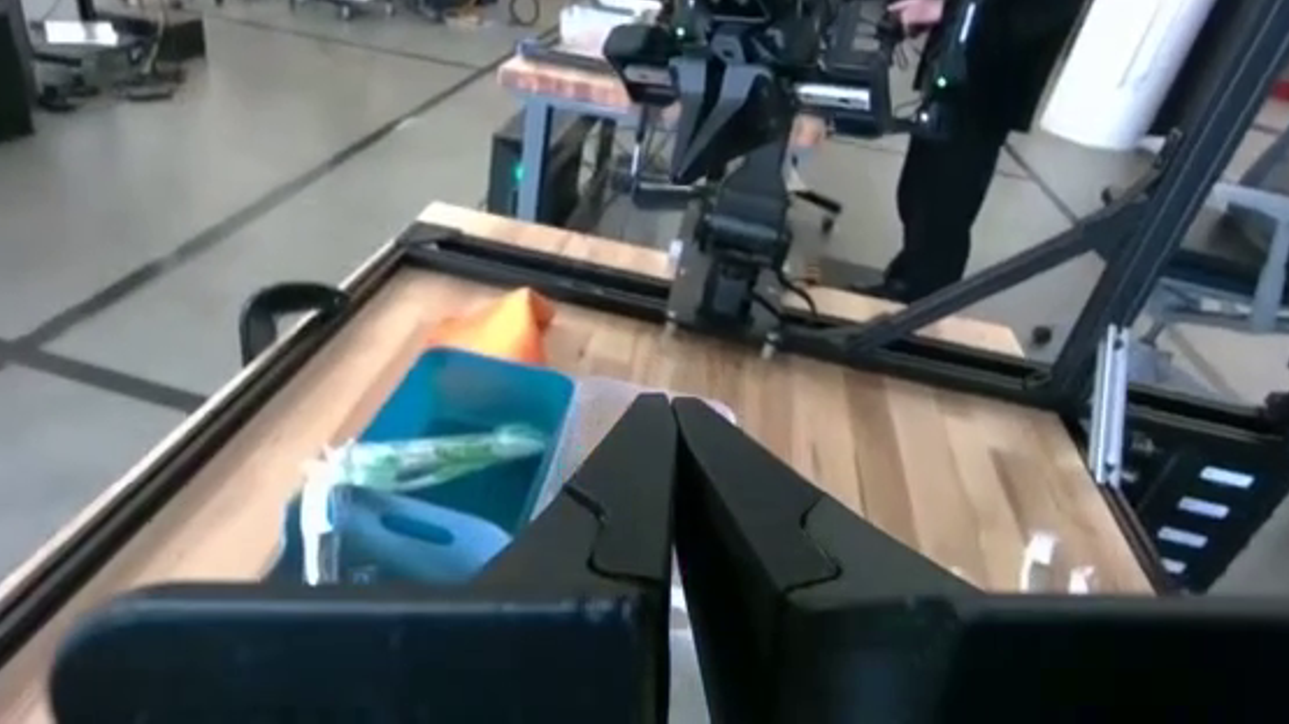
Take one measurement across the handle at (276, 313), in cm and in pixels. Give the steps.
Physical size ≈ 8.6 cm
Endpoints: (240, 335), (322, 286)
Apparent size = √((322 - 240)² + (335 - 286)²) = 96 px
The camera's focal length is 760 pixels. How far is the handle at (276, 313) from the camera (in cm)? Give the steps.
Distance from the camera = focal length × physical size / apparent size = 760 × 8.6 / 96 = 68.1 cm
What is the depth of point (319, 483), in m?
0.437
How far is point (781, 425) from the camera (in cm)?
69.8
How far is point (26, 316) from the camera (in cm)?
207.0
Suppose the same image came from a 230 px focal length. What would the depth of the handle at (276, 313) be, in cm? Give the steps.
Distance from the camera = focal length × physical size / apparent size = 230 × 8.6 / 96 = 20.6 cm
